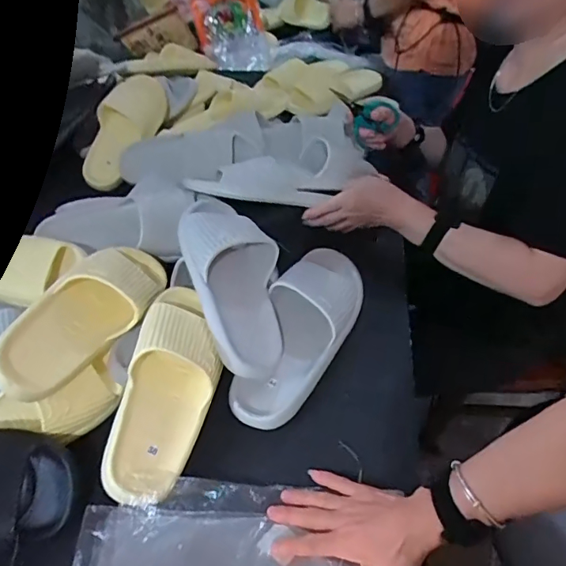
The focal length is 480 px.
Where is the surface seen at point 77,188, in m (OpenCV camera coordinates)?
(-0.453, -0.208, 1.058)

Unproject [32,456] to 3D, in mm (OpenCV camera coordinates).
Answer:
(-261, 180, 499)

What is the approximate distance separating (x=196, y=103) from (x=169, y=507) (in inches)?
37.44

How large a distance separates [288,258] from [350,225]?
4.59 inches

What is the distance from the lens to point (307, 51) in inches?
73.83

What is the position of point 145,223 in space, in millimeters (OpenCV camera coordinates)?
(-197, -85, 688)

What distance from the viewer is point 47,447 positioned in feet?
1.67

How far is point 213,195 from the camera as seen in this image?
0.75m

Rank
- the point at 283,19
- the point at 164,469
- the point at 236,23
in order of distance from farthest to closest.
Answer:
1. the point at 283,19
2. the point at 236,23
3. the point at 164,469

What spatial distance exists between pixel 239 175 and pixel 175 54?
65.5 centimetres

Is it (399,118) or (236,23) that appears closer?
(399,118)

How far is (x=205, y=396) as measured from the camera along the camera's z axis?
54.7 centimetres

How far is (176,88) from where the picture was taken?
104.9 cm

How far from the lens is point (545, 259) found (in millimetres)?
650

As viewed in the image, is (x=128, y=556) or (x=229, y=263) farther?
(x=229, y=263)

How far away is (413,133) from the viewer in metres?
0.98

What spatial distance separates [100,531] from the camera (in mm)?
472

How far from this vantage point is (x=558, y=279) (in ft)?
2.14

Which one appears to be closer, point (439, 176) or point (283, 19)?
point (439, 176)

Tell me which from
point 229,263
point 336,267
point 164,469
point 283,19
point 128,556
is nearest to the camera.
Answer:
point 128,556

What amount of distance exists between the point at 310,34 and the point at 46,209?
1322mm

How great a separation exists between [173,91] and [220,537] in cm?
87.9

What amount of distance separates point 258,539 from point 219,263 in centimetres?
31.9
